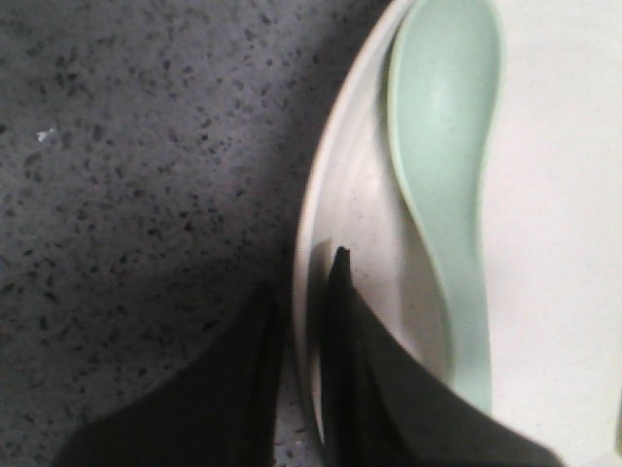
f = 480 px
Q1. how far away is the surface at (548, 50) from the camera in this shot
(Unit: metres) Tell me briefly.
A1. In camera coordinates, the surface at (548, 50) has a depth of 0.164 metres.

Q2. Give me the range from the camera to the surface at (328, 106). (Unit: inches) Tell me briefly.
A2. From the lens, the surface at (328, 106) is about 5.5 inches away.

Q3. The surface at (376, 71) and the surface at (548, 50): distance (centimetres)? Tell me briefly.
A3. The distance from the surface at (376, 71) to the surface at (548, 50) is 7.2 centimetres.

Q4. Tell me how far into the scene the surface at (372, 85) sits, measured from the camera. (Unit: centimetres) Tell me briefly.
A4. The camera is separated from the surface at (372, 85) by 13.4 centimetres.

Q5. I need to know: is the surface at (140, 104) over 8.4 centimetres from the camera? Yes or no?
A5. Yes.

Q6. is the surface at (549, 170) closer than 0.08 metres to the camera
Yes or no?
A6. No.

